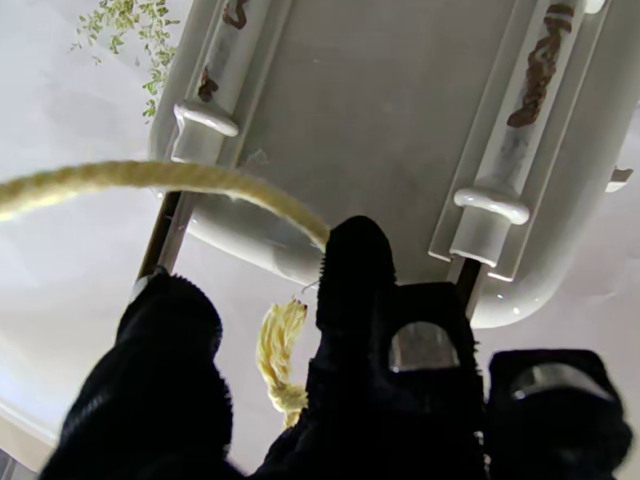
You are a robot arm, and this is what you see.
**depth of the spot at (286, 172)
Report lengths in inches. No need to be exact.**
6

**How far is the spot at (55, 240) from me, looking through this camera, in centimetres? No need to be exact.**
49

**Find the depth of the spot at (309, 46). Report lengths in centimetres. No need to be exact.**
16

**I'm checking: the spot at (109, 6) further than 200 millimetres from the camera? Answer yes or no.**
yes

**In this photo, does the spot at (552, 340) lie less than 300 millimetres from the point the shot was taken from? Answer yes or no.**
no

